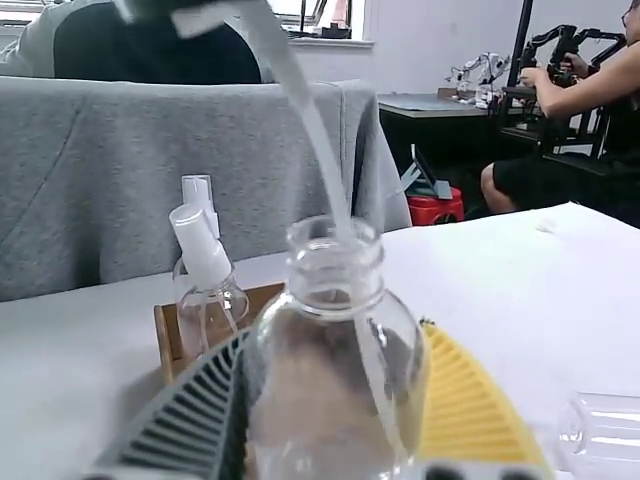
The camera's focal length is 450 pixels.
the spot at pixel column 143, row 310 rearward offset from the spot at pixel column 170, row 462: 0.39 m
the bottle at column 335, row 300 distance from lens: 0.09 m
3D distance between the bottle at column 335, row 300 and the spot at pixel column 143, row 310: 0.42 m
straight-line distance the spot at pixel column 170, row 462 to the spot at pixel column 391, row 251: 0.53 m
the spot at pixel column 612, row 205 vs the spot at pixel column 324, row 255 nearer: The spot at pixel column 324, row 255
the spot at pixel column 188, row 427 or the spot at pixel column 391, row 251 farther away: The spot at pixel column 391, row 251
